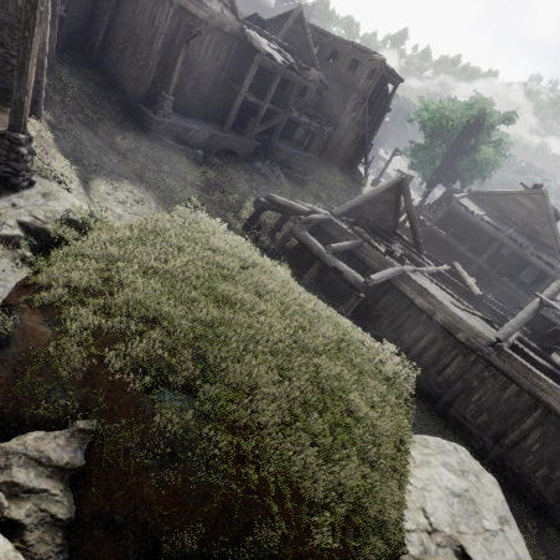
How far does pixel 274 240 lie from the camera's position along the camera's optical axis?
2173 cm

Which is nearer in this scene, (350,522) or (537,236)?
(350,522)

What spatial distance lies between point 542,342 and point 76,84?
26113mm

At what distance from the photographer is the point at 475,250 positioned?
3347 centimetres

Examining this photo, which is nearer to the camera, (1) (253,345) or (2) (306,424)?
(2) (306,424)

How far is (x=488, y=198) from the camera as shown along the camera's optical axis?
3319 centimetres

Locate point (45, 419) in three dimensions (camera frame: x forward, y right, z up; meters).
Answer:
(5.61, -3.51, -2.08)

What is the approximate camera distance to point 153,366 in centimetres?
644

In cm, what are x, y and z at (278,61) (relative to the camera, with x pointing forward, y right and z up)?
(2353, -22, 1282)

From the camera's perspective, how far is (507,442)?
15412mm

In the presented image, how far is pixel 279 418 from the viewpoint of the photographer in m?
7.02

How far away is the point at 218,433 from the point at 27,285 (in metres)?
4.56

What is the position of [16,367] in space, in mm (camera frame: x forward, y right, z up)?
(5911, -4158, -1376)

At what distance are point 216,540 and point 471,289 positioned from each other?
20.4 m

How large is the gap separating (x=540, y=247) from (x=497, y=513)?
25.8 m

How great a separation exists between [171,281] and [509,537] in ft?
36.9

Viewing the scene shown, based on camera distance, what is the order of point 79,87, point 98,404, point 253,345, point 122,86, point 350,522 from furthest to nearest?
point 122,86
point 79,87
point 253,345
point 350,522
point 98,404

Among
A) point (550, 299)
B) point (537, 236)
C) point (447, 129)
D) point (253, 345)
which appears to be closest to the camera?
point (253, 345)

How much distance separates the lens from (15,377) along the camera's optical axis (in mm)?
5829

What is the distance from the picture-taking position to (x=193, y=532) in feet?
18.2

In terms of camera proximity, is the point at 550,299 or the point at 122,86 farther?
the point at 122,86

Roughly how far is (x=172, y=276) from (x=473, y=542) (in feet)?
32.5

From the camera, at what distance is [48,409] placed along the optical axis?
5.64 metres
